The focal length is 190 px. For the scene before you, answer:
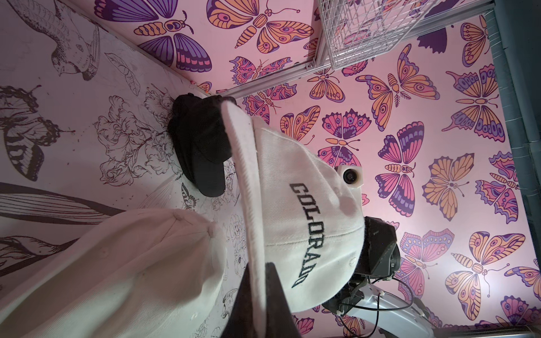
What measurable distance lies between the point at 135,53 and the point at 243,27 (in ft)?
0.759

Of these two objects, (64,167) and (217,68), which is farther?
(217,68)

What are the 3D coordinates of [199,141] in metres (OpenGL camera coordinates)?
(-0.126, 0.046, -0.387)

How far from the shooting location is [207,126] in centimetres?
37.3

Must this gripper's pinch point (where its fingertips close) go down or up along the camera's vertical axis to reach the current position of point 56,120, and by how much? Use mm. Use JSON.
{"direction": "up", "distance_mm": 96}

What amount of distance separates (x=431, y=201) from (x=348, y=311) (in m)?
0.570

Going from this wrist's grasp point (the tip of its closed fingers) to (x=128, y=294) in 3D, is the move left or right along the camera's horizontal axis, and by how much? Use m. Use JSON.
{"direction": "left", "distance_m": 0.107}

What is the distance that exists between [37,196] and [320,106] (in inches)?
28.98

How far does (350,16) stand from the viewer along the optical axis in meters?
0.498

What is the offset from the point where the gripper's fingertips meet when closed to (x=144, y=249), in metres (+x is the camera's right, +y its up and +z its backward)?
(-0.108, -0.023, -0.080)

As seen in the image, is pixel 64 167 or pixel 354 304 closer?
pixel 64 167

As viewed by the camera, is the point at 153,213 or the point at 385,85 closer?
the point at 153,213

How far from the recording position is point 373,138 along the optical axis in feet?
2.287

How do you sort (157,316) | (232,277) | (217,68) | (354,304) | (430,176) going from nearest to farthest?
(157,316)
(354,304)
(232,277)
(217,68)
(430,176)

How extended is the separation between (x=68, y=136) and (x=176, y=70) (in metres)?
0.361

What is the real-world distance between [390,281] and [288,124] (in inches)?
26.84

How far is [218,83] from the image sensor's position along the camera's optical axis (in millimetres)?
660

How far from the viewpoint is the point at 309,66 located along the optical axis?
69.0cm

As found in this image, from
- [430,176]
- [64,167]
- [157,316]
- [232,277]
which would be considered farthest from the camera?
[430,176]

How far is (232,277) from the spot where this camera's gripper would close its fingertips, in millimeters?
485

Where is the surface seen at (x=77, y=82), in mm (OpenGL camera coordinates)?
(-229, 97, -236)

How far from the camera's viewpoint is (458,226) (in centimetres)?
66.3

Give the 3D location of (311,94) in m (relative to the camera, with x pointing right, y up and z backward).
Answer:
(0.192, 0.255, -0.725)

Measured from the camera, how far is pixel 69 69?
0.753ft

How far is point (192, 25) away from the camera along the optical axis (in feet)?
1.251

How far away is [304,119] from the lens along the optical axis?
2.419 ft

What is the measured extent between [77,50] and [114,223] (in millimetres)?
225
